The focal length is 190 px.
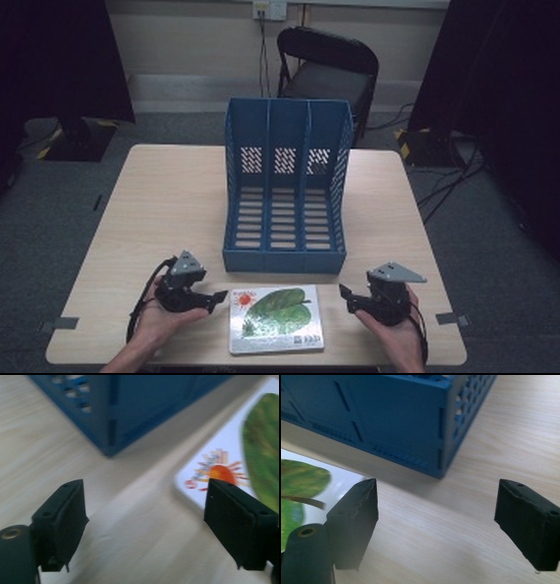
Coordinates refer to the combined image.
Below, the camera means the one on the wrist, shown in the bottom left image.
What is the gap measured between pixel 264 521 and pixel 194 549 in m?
0.066

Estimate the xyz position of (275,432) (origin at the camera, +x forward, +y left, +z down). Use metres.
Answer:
(0.166, -0.115, -0.040)

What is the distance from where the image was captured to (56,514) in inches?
2.53

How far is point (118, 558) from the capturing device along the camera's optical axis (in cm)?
11.4

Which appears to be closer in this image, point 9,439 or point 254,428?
point 9,439

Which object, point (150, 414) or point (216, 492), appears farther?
point (150, 414)

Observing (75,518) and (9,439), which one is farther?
(9,439)

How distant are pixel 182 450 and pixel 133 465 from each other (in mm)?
45

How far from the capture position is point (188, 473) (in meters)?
0.134

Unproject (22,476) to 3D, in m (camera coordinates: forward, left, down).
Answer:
(0.127, 0.082, -0.002)

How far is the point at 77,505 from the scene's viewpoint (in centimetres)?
8.2

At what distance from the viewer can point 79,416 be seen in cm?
14.1

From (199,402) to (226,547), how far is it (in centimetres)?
15.3

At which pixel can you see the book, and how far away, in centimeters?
(265, 449), 15.5 centimeters

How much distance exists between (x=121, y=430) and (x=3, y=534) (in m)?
0.089

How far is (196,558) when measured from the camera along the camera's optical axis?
0.398 ft

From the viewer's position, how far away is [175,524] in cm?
12.9

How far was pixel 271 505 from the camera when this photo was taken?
5.19 inches
